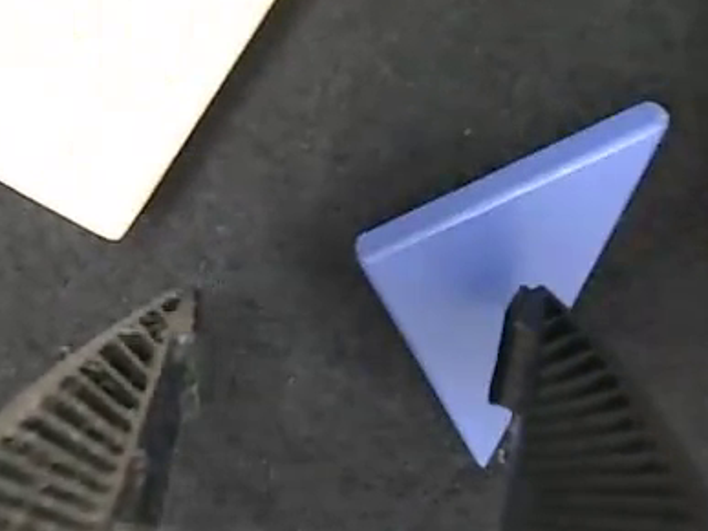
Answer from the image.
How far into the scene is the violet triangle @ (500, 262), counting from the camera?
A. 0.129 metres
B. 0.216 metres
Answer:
A.
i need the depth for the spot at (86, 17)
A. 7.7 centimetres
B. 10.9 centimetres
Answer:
B.
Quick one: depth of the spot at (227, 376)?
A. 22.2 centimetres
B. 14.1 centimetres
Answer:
B.
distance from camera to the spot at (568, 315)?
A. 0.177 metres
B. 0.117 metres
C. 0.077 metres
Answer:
B.
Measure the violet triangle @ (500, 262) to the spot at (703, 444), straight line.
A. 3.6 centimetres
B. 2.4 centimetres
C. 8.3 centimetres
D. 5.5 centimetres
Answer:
D.
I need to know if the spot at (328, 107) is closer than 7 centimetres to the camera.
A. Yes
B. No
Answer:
B.
